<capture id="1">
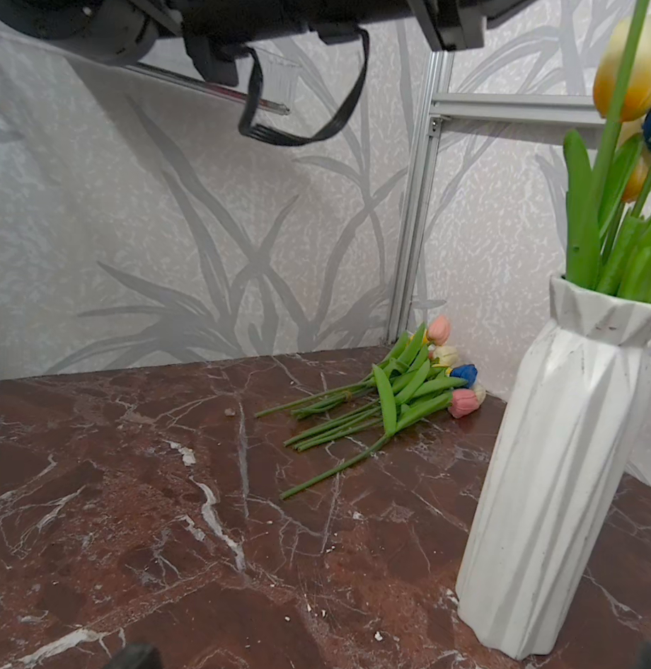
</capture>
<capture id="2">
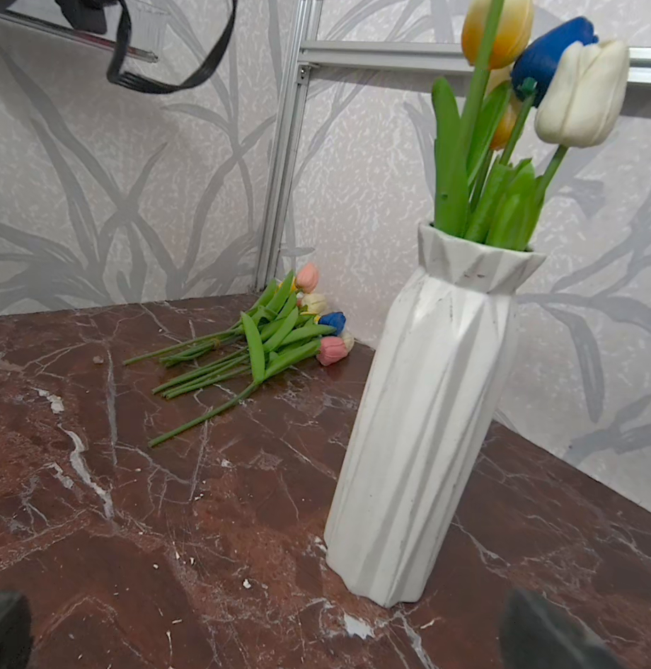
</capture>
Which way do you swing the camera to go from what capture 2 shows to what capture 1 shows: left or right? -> left
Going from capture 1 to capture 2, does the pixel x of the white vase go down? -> yes
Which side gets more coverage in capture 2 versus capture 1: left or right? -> right
